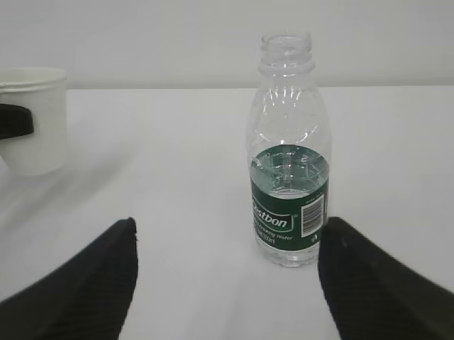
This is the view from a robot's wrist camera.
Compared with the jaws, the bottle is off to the right.
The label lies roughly 138 mm from the fingertips.
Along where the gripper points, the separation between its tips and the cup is 180 mm.
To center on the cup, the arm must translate left.
